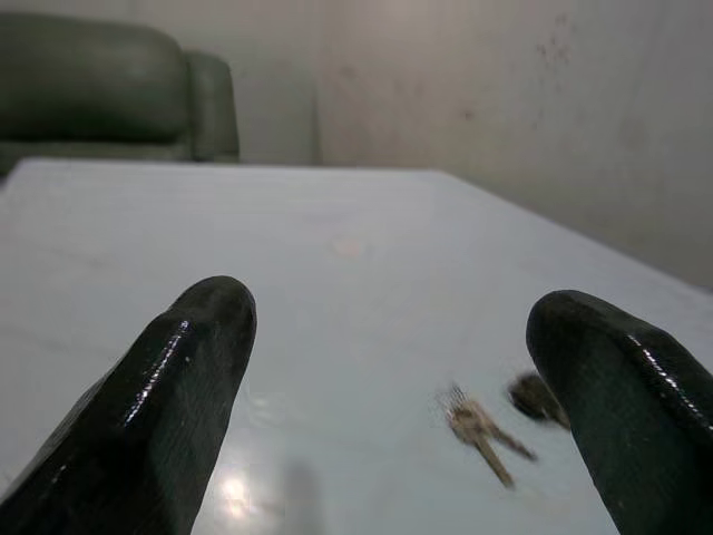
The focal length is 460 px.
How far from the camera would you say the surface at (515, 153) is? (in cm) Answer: 95.2
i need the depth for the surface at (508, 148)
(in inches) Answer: 37.9
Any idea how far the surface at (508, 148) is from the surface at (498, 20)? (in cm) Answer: 26.9
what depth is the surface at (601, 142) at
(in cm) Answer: 84.3
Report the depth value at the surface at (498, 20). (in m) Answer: 0.944
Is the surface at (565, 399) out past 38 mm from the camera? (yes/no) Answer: Yes.
